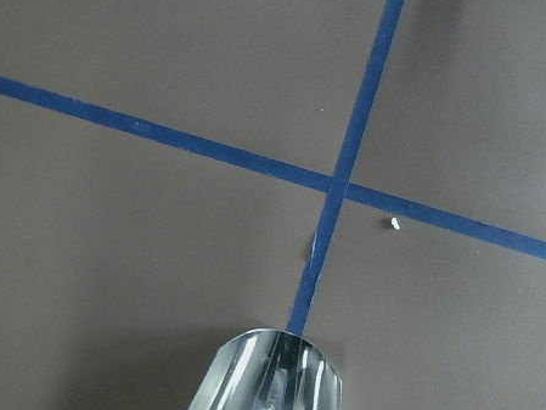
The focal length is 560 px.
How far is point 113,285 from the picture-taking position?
0.331m

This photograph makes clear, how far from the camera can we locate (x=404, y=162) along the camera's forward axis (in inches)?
12.90

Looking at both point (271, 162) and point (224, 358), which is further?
point (271, 162)

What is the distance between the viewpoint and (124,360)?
32.8 cm

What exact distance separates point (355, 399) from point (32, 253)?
205 mm

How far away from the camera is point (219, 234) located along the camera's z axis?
1.083 ft

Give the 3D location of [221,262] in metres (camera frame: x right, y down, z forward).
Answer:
(-0.029, 0.033, 0.329)

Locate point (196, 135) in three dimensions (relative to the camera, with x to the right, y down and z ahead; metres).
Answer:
(-0.044, -0.041, 0.334)

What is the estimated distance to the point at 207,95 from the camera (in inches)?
13.19

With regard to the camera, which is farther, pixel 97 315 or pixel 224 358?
pixel 97 315

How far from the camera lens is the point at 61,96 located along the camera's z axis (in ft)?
1.112

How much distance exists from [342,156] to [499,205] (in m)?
0.097

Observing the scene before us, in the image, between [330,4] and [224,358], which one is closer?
[224,358]

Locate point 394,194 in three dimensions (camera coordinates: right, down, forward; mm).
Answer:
(72, -6, 327)

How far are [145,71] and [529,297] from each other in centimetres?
26.2

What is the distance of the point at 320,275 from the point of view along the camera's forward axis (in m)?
0.326

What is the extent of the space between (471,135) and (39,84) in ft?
0.836

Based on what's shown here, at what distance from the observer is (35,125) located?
1.111 ft

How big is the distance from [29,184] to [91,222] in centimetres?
4.2

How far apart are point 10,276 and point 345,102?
0.717ft

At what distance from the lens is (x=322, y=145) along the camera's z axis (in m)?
0.330
